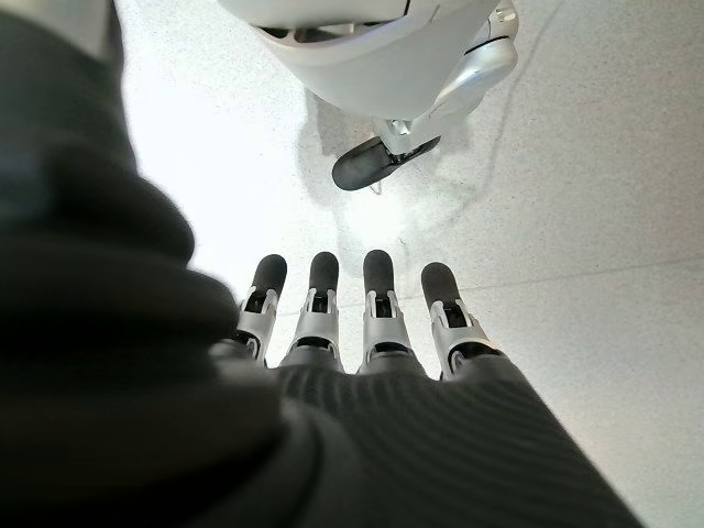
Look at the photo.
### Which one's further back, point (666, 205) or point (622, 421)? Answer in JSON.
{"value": "point (622, 421)"}

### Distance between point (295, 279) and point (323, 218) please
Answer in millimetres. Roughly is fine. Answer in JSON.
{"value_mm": 129}

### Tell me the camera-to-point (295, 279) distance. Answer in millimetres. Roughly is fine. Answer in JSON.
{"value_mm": 621}

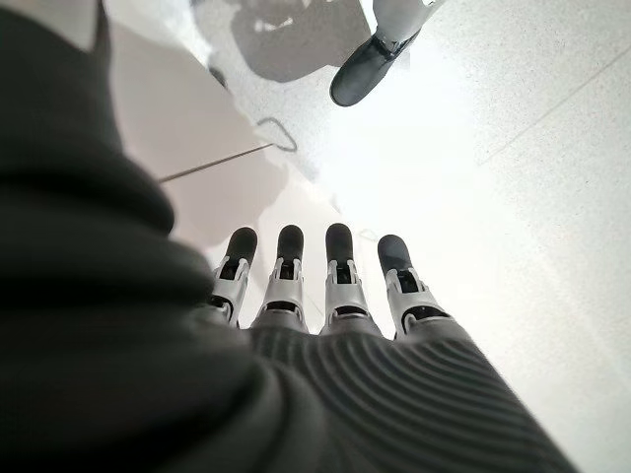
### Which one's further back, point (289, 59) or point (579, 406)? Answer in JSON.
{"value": "point (579, 406)"}

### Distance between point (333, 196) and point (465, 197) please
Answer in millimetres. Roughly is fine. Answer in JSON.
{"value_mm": 256}

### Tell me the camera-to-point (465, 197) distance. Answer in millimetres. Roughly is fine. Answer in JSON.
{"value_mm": 574}

